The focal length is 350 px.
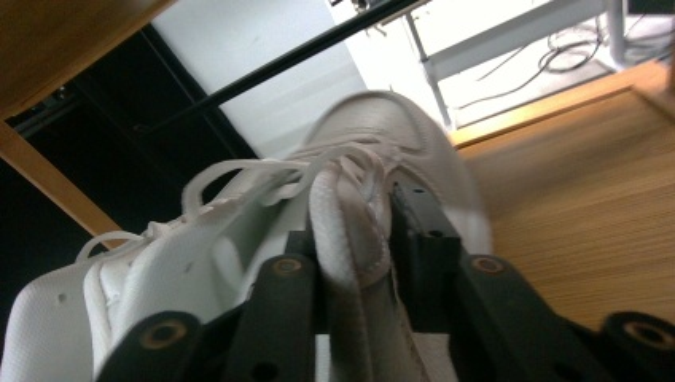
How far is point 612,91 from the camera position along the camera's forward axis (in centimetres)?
21.9

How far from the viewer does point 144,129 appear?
141.2 centimetres

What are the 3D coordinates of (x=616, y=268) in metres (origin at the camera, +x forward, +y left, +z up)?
(0.145, -0.118, -0.033)

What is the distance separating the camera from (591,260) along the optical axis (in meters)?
0.15

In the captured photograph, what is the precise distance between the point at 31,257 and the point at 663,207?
143.5 cm

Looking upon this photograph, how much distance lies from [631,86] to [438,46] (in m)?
1.57

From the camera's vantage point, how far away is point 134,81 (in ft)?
4.73

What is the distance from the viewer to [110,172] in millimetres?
1372

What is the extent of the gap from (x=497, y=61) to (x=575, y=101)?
2087 mm

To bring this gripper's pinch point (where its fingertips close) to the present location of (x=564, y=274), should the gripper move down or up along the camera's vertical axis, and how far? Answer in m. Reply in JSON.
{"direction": "down", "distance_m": 0.031}

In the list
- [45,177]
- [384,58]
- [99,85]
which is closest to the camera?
[45,177]

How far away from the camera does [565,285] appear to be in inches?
5.92

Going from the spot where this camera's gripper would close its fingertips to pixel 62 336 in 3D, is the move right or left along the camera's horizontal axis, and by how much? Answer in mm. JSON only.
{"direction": "left", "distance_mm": 121}

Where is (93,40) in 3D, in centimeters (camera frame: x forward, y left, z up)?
(24.8, 17.6, 10.8)

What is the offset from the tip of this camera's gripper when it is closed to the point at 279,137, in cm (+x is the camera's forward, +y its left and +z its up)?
(180.3, 32.7, 29.9)

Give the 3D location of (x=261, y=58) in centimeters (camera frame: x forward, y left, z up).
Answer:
(166.6, 36.2, 64.0)

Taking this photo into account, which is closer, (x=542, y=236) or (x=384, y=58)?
(x=542, y=236)

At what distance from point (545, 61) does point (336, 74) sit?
110.7cm

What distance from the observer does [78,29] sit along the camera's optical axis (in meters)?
0.24

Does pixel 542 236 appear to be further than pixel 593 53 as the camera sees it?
No

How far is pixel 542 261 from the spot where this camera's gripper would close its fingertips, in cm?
10.5

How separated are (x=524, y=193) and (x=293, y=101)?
1.68 m

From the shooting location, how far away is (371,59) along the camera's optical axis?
1.78 metres

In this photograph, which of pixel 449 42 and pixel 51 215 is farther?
pixel 449 42

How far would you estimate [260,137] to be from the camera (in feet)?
6.33

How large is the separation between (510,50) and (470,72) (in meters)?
0.54

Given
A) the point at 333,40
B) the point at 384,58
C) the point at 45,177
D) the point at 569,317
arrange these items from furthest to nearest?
the point at 384,58 > the point at 333,40 > the point at 45,177 > the point at 569,317
